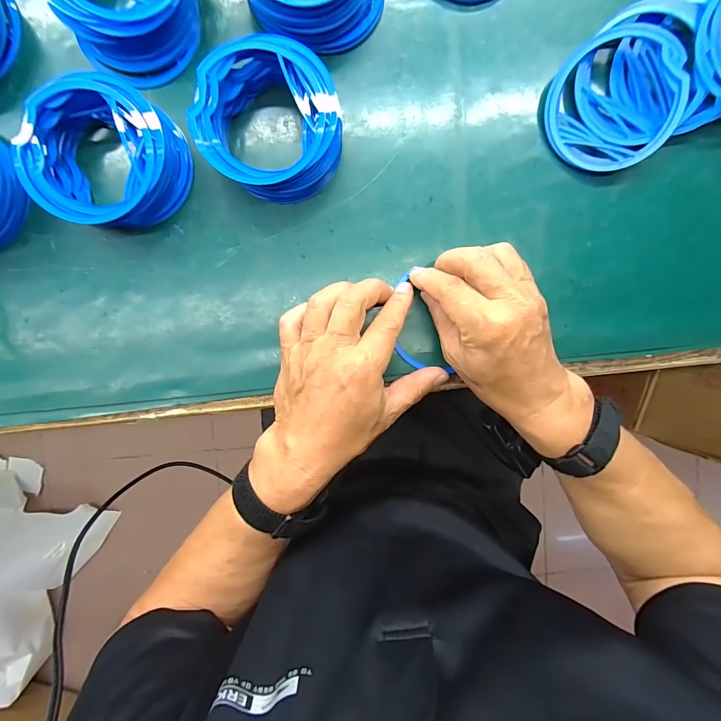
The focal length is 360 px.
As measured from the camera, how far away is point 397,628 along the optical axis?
0.712 feet

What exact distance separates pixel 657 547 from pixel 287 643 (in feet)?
0.890

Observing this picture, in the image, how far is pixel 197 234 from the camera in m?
0.292

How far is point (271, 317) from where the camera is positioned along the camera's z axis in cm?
29.9

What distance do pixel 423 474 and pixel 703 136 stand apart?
41.4cm

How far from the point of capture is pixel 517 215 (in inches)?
11.82

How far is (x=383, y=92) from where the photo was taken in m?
0.288

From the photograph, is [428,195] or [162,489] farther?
[162,489]

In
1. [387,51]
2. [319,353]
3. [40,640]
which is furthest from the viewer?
[40,640]

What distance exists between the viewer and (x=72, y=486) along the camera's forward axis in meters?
1.075

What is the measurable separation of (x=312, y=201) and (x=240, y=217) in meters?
0.059

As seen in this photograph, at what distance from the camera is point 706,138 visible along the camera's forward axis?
295 millimetres

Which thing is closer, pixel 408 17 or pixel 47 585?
pixel 408 17

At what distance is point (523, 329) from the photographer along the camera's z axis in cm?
23.7

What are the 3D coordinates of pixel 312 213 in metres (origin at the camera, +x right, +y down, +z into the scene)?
(-0.039, -0.120, 0.294)

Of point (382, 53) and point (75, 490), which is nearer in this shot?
point (382, 53)

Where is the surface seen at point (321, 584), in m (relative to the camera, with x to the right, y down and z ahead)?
(-0.028, 0.159, 0.257)

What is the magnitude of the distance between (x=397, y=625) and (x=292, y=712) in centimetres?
7.1

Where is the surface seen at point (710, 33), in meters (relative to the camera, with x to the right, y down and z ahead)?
(0.257, -0.240, 0.265)

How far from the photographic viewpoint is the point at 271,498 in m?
0.265

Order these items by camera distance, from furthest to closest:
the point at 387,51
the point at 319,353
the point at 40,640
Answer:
the point at 40,640, the point at 387,51, the point at 319,353

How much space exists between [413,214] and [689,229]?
0.232m

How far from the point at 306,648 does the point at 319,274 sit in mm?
255
